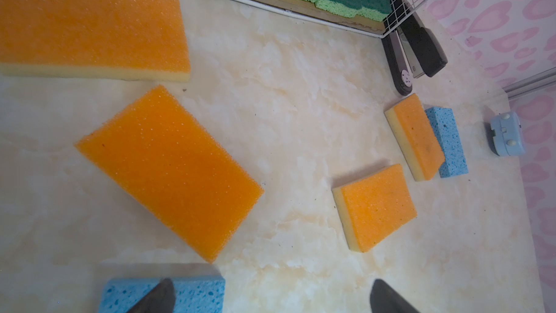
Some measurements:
Where does the blue sponge seen at <194, 307> sit, left or right, with respect to the gripper?
Answer:
left
Where does the black stapler seen at <420, 47> sit, left or right, with respect to the gripper?
Answer:
right
Vertically, in the gripper's view, how far is the black stapler seen at <420, 47> from the jaws' center line, in cm?
Answer:
up 10.8 centimeters
What's the forward offset of the black stapler seen at <420, 47> from the fingertips along the tool axis, in cm?
Answer:
around 29.5 centimeters
Given the gripper's current pointing direction, how far ahead of the fingertips is the blue sponge seen at <194, 307>, in cm?
Answer:
around 2.8 centimeters
